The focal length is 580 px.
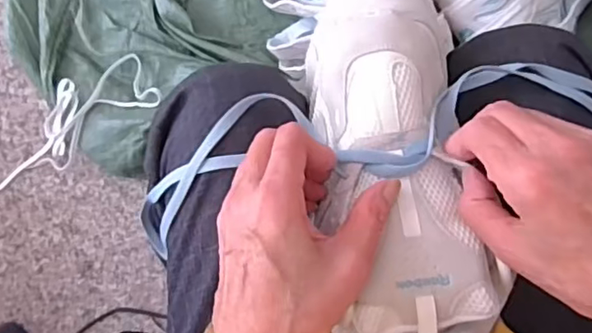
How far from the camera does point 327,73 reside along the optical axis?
383 mm

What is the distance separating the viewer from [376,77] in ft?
1.16

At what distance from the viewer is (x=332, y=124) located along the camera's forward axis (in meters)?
0.39

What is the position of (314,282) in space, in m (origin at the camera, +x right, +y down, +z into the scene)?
(0.010, 0.058, 0.298)

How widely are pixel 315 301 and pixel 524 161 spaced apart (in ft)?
0.41

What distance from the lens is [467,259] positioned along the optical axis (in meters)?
0.33

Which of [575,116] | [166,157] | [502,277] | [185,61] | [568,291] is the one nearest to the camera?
[568,291]

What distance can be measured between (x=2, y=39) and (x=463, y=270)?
0.78 m

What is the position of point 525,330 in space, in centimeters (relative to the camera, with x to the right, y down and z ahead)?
(14.7, 10.4, 37.8)

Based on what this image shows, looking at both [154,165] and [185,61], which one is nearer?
[154,165]

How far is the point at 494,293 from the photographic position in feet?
1.11

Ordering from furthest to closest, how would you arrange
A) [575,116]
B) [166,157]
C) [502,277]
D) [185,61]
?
[185,61] > [166,157] > [575,116] > [502,277]

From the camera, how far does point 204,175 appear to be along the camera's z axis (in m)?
0.39

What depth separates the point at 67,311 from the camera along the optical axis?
0.83 m

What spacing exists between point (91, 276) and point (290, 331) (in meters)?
0.61

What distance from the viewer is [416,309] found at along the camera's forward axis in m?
0.33

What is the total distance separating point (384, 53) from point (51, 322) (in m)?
0.68

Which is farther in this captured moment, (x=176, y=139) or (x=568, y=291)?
(x=176, y=139)

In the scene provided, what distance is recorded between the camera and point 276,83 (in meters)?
0.42

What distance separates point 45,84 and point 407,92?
625 millimetres

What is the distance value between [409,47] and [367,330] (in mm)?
171

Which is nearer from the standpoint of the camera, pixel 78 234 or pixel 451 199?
pixel 451 199

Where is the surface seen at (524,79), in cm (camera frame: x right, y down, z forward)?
(14.8, -5.6, 37.3)
